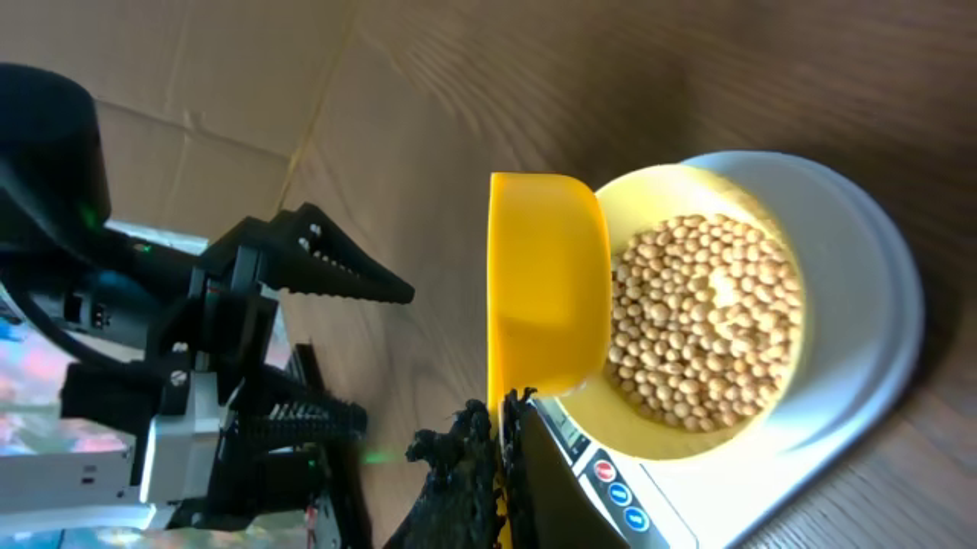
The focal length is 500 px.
Query: Quick check: width of the scoop near <542, 290>? Give it in metres. Number only.
Result: 0.031
Query: How long is the scoop near <542, 290>, as best you can tell? Give it in metres. Number only.
Result: 0.059
Query: Estimate how far from the lens the beans near <702, 321> is. Give it in metres. Number only.
Result: 0.211
